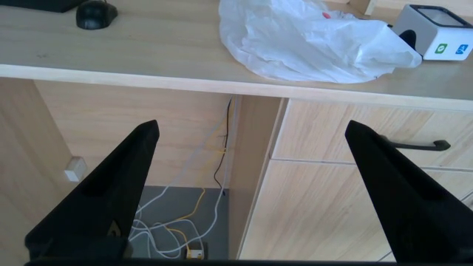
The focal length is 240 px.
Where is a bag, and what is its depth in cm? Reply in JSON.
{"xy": [311, 37], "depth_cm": 25.9}
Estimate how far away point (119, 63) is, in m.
0.318
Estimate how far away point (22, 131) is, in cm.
77.0
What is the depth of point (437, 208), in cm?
7.5
